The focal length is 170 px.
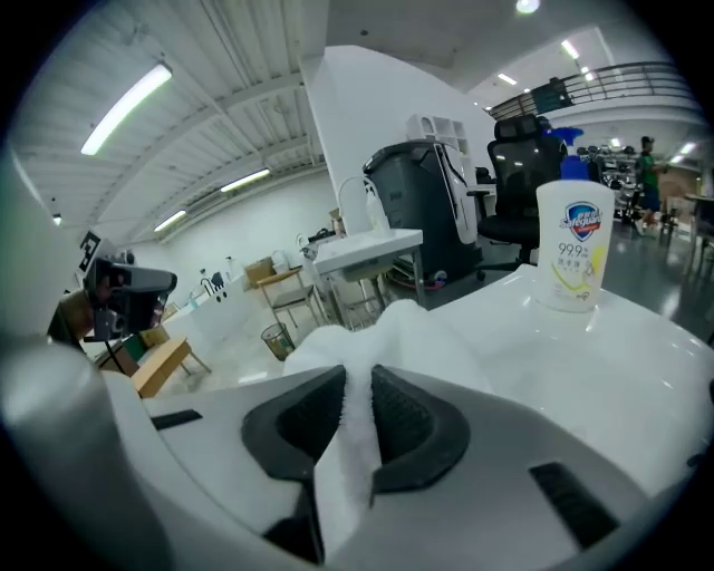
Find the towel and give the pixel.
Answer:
[412,335]

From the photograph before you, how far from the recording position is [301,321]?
1937mm

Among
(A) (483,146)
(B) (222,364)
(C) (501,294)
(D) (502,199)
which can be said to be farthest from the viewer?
(A) (483,146)

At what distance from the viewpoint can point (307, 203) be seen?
14.646 feet

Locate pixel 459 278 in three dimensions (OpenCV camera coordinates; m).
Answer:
(0.797, -0.046, 1.226)

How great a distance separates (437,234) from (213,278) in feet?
17.086

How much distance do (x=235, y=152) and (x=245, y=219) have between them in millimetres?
2179

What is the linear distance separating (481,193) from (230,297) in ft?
11.819

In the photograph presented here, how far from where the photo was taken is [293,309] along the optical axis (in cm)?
234.3

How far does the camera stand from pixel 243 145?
7.268ft

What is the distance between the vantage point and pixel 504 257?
1.267 meters

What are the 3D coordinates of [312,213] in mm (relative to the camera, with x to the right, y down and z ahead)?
(-1343, -2053, 4594)

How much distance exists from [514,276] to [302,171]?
16.951 feet

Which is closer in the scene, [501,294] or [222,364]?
[501,294]

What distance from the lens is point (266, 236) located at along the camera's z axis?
4.470 m

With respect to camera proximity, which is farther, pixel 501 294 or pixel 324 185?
pixel 324 185

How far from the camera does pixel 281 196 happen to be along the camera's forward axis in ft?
13.885

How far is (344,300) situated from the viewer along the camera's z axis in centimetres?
182.0
